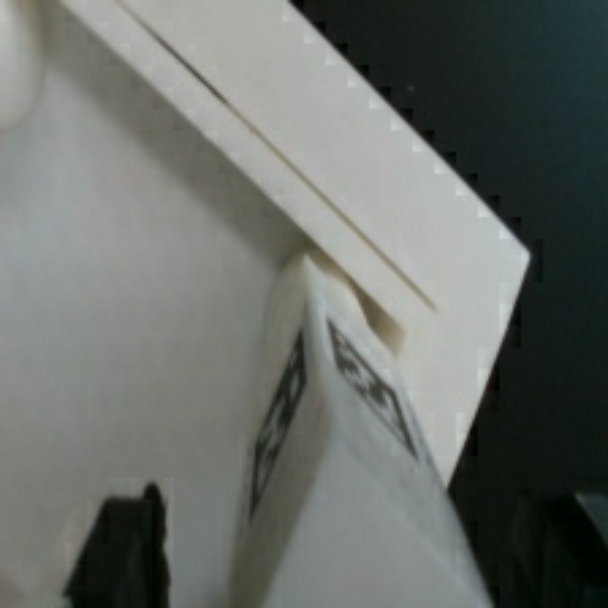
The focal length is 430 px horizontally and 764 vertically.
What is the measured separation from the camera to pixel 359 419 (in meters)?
0.074

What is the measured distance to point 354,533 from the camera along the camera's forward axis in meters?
0.063

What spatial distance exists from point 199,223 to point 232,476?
54 millimetres

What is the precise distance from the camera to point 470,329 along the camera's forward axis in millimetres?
131

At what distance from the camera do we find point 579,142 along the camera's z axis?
0.152 m

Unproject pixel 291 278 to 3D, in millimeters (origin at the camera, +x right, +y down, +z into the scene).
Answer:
(-5, -4, 131)

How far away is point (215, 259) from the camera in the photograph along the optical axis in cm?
14.8

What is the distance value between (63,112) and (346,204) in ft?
0.301

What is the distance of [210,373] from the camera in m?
0.153

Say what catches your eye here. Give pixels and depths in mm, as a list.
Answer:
- panel [137,299]: 148 mm
- leg [340,435]: 64 mm

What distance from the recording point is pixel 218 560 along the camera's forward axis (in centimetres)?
16.4

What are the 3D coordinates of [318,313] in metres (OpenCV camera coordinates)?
(0.002, 0.002, 0.099)

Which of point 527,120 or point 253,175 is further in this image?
point 527,120

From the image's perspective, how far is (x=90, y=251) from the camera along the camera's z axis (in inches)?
5.67

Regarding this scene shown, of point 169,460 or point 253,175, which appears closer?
point 253,175

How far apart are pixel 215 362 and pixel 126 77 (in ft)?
0.197

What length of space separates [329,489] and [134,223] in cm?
10.6
